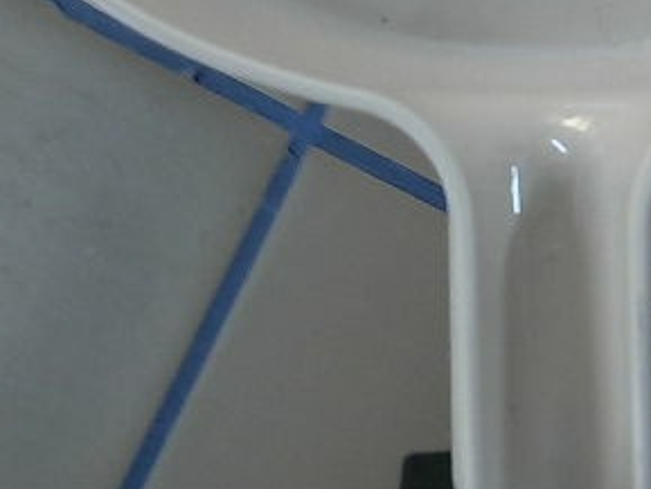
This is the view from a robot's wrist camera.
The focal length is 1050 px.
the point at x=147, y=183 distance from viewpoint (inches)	18.8
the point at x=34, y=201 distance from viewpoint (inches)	19.5
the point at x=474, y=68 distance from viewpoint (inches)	6.6
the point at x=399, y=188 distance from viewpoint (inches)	17.4
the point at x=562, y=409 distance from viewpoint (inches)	5.5
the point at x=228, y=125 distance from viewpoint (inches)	18.3
